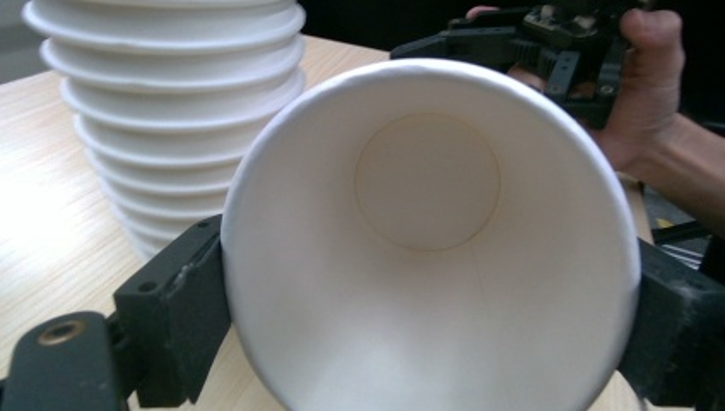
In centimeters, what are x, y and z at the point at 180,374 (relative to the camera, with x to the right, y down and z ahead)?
(-3.2, 3.0, 6.5)

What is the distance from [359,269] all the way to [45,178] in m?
0.285

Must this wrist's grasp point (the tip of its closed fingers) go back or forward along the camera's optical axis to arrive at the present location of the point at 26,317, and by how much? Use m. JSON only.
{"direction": "forward", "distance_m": 0.073}

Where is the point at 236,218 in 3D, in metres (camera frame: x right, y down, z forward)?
(-0.025, 0.003, 0.075)

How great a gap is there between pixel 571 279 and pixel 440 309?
0.118 feet

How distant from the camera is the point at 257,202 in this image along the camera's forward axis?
0.079 metres

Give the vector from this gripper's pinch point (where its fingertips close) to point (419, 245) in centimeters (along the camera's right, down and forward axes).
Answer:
(1.0, 0.6, 1.6)

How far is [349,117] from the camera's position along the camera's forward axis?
0.269 ft

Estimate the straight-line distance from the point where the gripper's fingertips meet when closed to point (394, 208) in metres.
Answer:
0.012

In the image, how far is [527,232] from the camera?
93 mm

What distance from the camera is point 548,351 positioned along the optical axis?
0.079m

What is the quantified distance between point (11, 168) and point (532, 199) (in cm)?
36.0

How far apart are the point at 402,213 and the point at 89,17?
10.6 centimetres

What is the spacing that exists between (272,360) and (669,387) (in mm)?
74

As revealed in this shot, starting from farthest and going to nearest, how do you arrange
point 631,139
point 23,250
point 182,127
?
point 631,139, point 23,250, point 182,127

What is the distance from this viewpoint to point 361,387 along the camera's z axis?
8.7cm

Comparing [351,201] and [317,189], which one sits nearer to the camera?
[317,189]

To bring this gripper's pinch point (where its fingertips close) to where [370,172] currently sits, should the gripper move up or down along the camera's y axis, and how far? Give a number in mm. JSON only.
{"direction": "up", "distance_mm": 18}

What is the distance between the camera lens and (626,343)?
6.9 cm

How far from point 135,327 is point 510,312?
8.0 centimetres

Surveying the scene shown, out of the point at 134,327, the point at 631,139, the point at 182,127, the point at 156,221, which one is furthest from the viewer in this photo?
the point at 631,139

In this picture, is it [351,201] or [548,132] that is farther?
[351,201]

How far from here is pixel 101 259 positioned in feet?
0.714

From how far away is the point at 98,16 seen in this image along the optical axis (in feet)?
0.329

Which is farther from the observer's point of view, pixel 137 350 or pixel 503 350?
pixel 503 350

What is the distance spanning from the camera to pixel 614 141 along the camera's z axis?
25.0 cm

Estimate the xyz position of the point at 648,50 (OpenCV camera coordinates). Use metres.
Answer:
(0.160, -0.087, 0.206)
